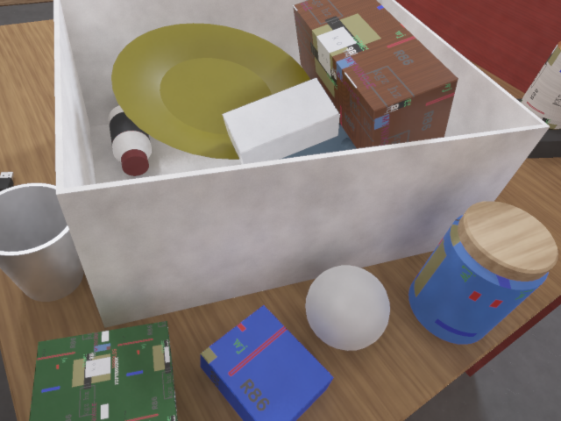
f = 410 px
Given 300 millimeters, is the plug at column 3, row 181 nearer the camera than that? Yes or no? no
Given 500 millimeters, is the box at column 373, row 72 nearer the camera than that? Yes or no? yes
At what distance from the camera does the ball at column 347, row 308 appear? 338 millimeters
